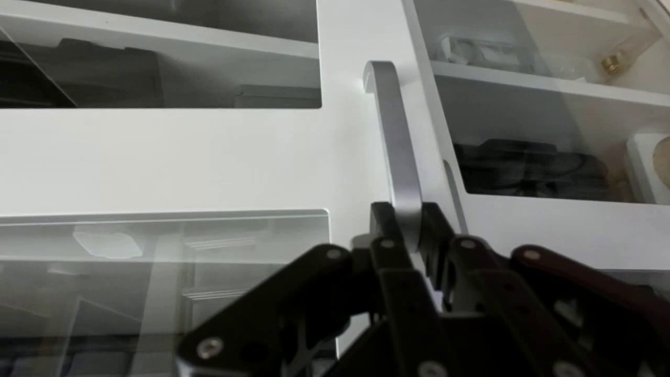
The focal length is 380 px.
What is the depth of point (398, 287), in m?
0.097
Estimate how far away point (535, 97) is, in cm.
53.9
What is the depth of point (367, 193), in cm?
19.4
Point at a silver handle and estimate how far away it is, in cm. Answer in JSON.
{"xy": [380, 75], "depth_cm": 20.9}
